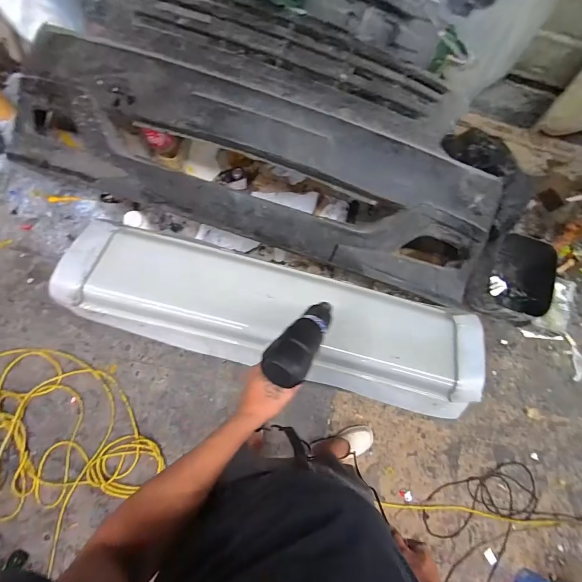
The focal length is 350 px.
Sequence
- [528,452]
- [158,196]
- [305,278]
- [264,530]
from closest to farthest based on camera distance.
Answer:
1. [264,530]
2. [305,278]
3. [158,196]
4. [528,452]

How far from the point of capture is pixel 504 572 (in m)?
1.334

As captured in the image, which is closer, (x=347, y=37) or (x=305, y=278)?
(x=305, y=278)

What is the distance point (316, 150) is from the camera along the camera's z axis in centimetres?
110.7

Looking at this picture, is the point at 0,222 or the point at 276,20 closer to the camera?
the point at 276,20

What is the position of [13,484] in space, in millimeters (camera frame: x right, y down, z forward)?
(-1038, 726, 1221)

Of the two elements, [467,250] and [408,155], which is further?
[467,250]

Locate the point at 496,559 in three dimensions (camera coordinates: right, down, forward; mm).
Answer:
(829, 1092, 1355)

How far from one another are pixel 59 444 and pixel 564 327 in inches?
84.78

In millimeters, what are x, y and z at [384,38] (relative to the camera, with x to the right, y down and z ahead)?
(393, -1058, 1594)

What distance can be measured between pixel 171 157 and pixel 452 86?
1.324 meters

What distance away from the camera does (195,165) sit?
157.2cm

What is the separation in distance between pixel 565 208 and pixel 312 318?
67.72 inches

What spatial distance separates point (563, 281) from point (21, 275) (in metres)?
2.315

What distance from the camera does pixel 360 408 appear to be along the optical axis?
4.714 feet

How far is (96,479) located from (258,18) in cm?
170.9

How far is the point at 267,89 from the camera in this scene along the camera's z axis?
44.28 inches

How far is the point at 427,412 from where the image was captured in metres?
0.897

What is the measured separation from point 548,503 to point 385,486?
71.0 centimetres

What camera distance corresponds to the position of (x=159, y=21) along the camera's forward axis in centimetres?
118.5

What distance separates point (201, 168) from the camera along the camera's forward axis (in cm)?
158.5

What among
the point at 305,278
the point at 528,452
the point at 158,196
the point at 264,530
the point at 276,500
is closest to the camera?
the point at 264,530

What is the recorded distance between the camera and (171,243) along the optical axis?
2.869ft
